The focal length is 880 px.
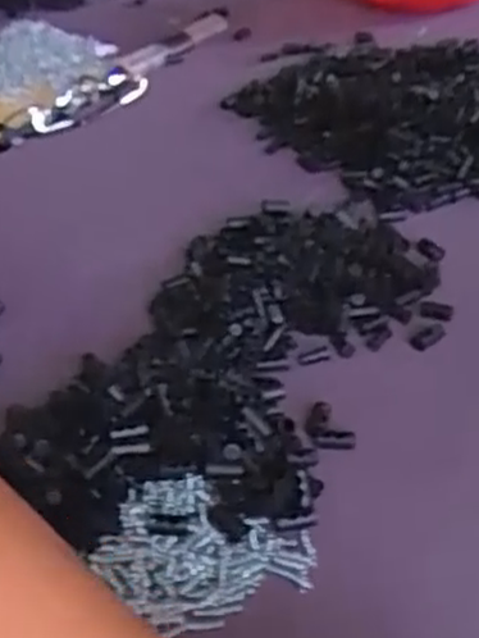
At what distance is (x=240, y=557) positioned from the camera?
1.213 feet

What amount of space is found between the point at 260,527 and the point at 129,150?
46.5cm

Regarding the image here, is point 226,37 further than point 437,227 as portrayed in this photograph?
Yes

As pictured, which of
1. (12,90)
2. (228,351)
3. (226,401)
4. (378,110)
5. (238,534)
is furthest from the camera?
(12,90)

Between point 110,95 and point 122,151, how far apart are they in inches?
3.07

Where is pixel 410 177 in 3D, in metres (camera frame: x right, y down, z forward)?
(0.122, -0.099, 0.636)

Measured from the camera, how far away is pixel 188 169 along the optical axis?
740mm

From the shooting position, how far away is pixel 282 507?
38.6cm

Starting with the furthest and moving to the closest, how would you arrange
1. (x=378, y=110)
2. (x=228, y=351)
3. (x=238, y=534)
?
(x=378, y=110)
(x=228, y=351)
(x=238, y=534)

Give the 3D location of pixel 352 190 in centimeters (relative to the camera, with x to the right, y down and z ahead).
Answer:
(8.1, -9.0, 64.1)

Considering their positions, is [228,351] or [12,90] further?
[12,90]

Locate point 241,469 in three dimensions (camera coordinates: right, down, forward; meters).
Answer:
(0.001, 0.069, 0.403)

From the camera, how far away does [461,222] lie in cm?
60.6

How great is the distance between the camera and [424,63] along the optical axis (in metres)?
0.767

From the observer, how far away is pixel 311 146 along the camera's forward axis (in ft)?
2.318

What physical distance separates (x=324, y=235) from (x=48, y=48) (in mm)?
506

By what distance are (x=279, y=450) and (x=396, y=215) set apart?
0.814 ft

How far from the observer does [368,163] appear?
0.650 metres

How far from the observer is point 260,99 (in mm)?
770

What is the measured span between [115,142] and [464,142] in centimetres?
29.7

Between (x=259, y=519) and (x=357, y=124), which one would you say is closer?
(x=259, y=519)

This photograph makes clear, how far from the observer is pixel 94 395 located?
1.437 feet

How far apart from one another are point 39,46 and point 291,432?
64.2cm
